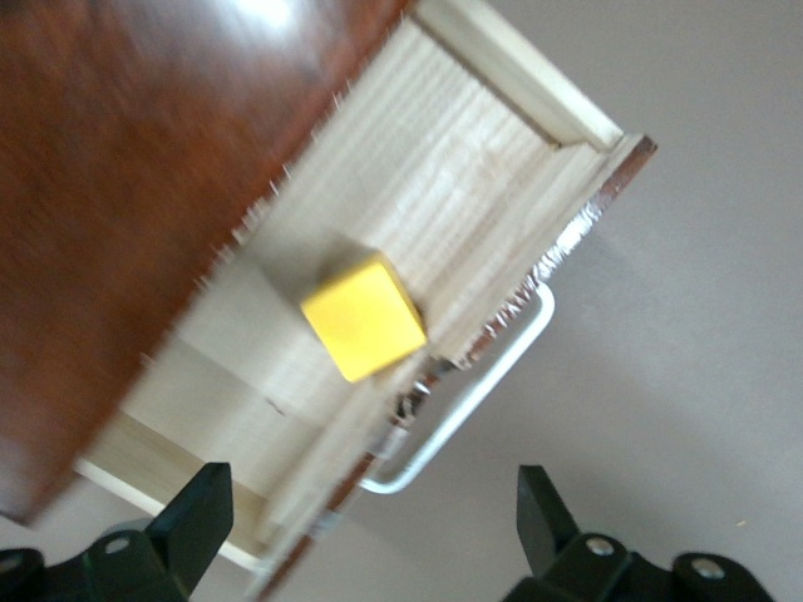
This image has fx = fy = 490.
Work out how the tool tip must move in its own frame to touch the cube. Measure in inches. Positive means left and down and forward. [0.5, -1.9, 3.9]
